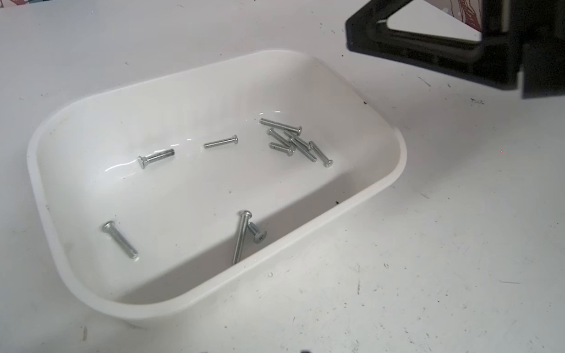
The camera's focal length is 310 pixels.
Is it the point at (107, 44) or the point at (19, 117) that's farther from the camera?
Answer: The point at (107, 44)
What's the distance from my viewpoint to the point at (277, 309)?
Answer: 21.4 centimetres
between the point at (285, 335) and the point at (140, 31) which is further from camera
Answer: The point at (140, 31)
